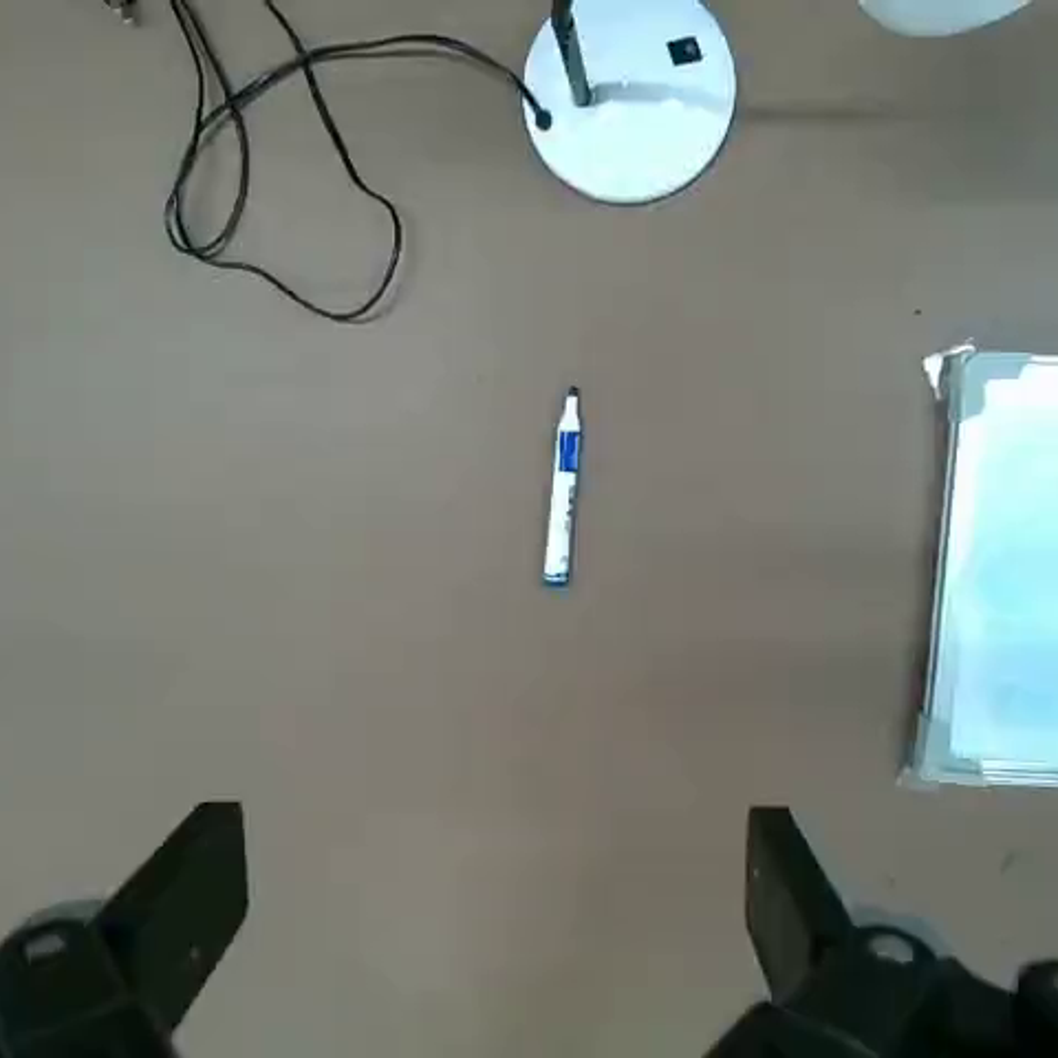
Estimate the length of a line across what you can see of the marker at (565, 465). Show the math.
True span ≈ 13.6 cm
Edges: (555, 585), (572, 388)
Span in pixels = √((572 − 555)² + (585 − 388)²) = 198 px
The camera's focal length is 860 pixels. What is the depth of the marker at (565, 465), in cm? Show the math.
Depth = focal length × true span / span in pixels = 860 × 13.6 / 198 = 59.1 cm
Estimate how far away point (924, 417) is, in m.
0.579
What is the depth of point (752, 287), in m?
0.576
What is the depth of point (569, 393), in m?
0.587
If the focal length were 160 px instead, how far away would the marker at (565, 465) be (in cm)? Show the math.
Depth = focal length × true span / span in pixels = 160 × 13.6 / 198 = 11.0 cm
